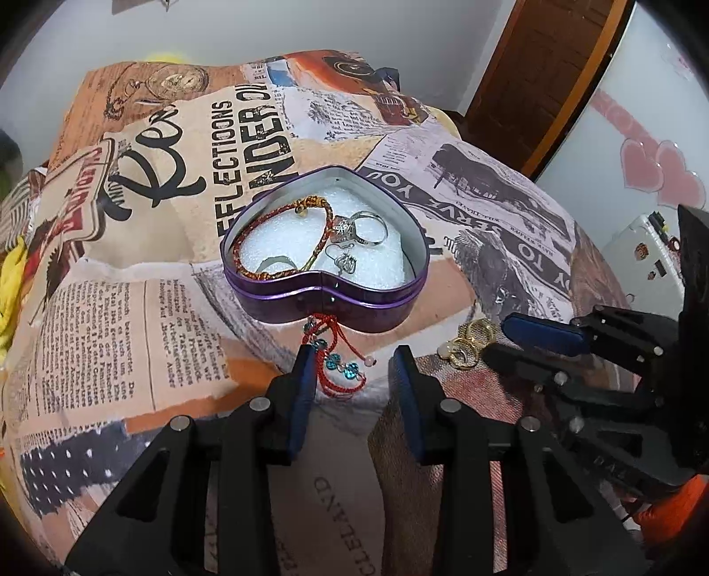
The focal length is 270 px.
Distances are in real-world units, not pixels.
distance from the spot at (482, 197) to the spot at (285, 423): 24.1 cm
depth margin the spot at (482, 197) over the spot at (214, 366): 13.0 cm
the spot at (428, 196) depth: 20.8 cm
true distance the purple tin near (325, 292) to the spot at (428, 196): 13.9 cm
the spot at (332, 265) distance from the spot at (497, 284): 11.1 cm
the purple tin near (325, 292) depth estimate: 11.6 cm
the spot at (332, 265) distance from lens: 12.4 cm
Distance (the spot at (398, 206), the spot at (214, 366)): 12.1 cm
